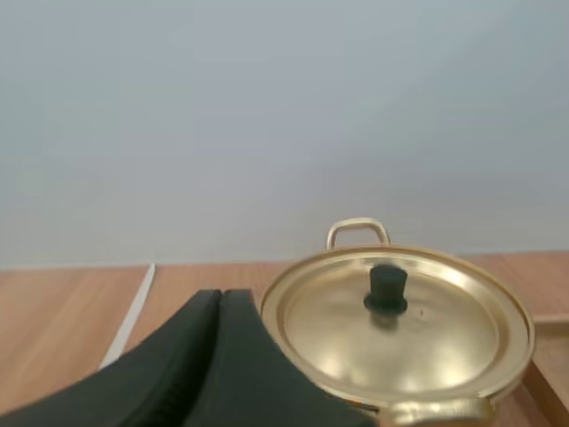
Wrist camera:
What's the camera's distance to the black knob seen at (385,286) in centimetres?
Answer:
By my estimate, the black knob seen at (385,286) is 28.6 centimeters from the camera.
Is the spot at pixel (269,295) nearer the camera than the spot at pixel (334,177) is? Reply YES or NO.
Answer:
YES.
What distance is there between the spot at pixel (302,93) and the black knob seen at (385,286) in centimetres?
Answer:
Measured in 3D, the distance from the spot at pixel (302,93) to the black knob seen at (385,286) is 23.0 centimeters.
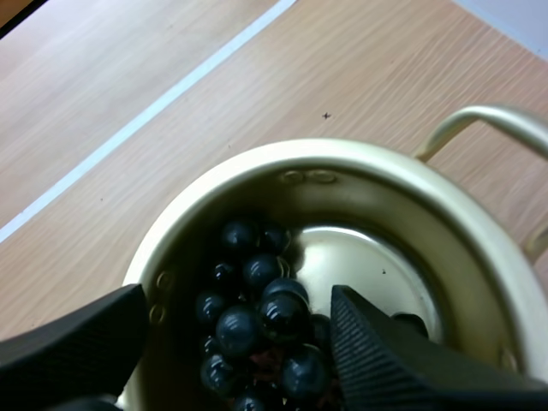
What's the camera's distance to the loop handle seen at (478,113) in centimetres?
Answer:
By my estimate, the loop handle seen at (478,113) is 11.2 centimeters from the camera.
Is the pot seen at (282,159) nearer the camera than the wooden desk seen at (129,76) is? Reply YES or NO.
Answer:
YES.
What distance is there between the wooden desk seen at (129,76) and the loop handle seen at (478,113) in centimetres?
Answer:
Measured in 3D, the distance from the wooden desk seen at (129,76) to the loop handle seen at (478,113) is 27.8 centimeters.
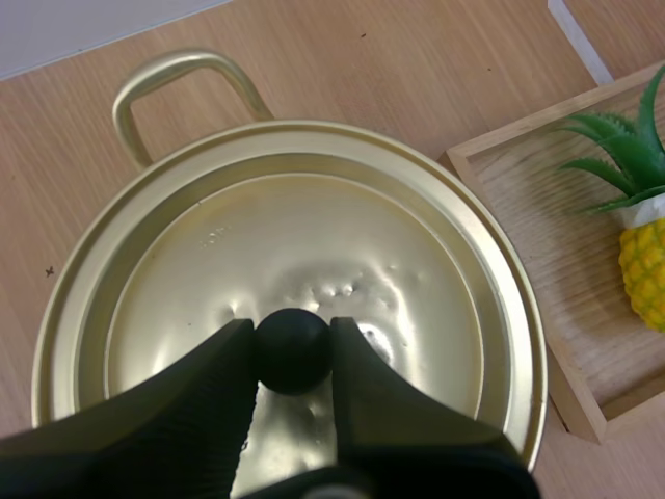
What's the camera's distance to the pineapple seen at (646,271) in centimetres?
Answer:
By my estimate, the pineapple seen at (646,271) is 18.6 centimeters from the camera.
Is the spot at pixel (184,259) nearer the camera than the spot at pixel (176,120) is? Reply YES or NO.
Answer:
YES.
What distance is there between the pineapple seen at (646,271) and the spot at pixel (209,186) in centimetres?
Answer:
Measured in 3D, the distance from the pineapple seen at (646,271) to the spot at pixel (209,186) is 19.8 centimeters.
